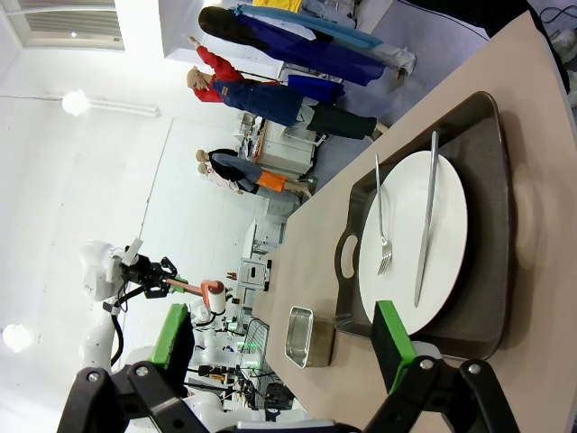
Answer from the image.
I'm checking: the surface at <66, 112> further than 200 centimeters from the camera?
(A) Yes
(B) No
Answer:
(A)
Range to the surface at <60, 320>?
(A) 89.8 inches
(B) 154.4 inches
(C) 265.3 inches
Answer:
(B)
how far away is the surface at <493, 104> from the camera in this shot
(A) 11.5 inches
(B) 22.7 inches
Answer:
(A)
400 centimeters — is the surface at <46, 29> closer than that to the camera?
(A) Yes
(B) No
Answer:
(A)
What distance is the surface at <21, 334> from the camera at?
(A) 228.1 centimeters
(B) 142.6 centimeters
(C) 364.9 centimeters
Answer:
(C)
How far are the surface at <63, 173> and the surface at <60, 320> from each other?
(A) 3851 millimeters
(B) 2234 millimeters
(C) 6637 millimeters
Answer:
(B)
